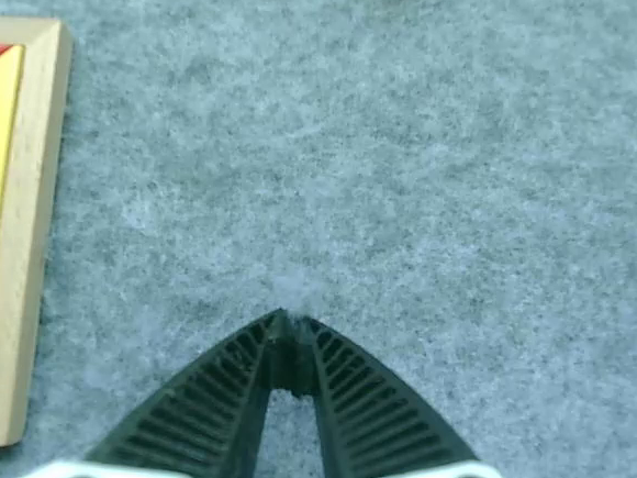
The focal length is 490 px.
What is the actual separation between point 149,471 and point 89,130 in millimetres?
108

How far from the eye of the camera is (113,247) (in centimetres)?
14.3

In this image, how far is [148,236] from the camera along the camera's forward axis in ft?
0.473

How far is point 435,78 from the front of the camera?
0.158 meters

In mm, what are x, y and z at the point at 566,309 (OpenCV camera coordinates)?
(73, 21, 145)

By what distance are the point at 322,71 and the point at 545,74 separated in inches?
2.85

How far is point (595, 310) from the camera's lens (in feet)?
0.477

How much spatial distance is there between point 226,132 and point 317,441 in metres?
0.093

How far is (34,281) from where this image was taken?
138mm

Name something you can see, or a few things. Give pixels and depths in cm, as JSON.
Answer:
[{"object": "tray", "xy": [26, 242], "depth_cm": 13.5}]

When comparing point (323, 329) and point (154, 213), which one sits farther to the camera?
point (154, 213)

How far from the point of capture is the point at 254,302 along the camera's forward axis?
142 millimetres

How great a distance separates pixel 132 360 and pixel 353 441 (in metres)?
0.076

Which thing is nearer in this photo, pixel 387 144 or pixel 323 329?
pixel 323 329

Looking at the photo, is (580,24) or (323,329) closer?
(323,329)

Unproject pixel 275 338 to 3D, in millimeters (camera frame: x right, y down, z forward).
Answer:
(-10, 23, 113)

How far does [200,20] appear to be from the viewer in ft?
0.522

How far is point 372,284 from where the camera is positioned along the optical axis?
145mm
